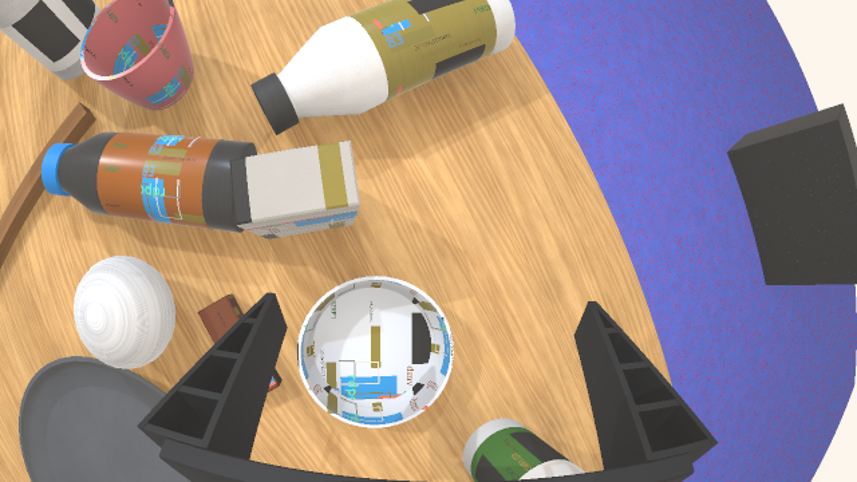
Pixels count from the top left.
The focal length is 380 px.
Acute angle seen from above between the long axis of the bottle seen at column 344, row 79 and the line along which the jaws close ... 34°
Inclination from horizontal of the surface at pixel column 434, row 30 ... 24°
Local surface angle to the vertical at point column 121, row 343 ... 55°
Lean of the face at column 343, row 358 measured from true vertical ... 90°
